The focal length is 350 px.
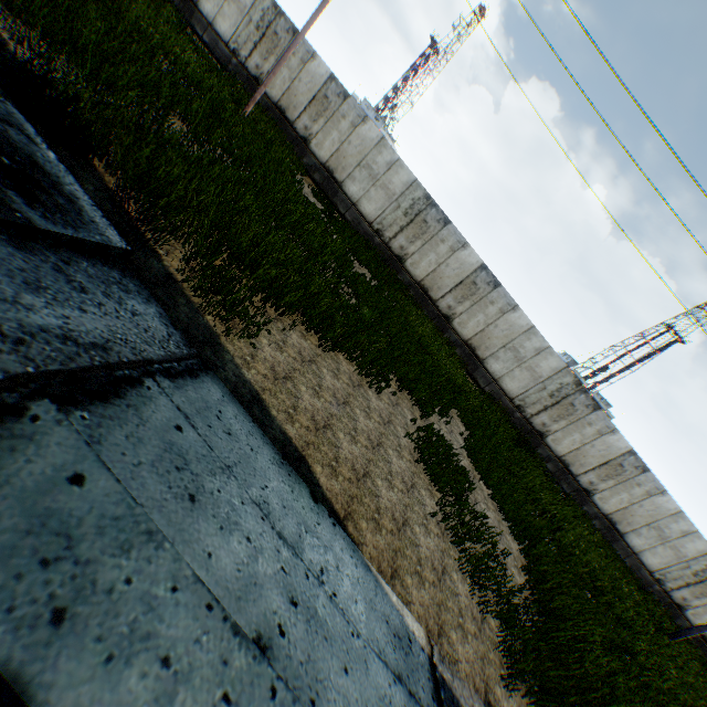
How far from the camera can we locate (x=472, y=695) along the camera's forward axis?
4434 millimetres

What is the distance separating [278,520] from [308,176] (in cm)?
1781

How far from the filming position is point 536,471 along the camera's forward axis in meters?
14.2

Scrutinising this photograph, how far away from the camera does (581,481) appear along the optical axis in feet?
56.9

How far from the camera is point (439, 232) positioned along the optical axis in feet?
53.8

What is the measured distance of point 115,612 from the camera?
6.18ft

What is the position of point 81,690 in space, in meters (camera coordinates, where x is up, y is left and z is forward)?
(-1.56, 1.26, 1.63)

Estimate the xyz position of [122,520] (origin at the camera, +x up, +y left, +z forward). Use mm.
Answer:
(-1023, 1414, 2160)

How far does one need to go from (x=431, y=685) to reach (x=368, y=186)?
17354mm

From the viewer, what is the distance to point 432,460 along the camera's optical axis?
7.94 meters

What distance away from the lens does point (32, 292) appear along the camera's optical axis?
2.77 meters

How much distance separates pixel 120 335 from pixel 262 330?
2.67 metres

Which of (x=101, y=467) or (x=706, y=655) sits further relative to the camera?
(x=706, y=655)

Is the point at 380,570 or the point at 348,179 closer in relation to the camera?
the point at 380,570

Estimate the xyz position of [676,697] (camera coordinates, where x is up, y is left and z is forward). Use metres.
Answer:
(-9.46, -8.88, 9.72)

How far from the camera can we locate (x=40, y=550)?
181 centimetres

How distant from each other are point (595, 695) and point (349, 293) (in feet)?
32.8

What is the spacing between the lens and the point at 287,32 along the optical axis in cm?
1614

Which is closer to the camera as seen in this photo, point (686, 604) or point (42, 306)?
point (42, 306)

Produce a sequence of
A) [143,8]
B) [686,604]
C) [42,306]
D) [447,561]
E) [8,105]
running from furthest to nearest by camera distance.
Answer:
[686,604]
[143,8]
[447,561]
[8,105]
[42,306]

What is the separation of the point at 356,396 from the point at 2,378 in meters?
5.46

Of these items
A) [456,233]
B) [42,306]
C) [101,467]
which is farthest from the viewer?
[456,233]

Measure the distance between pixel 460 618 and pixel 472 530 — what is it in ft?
6.48
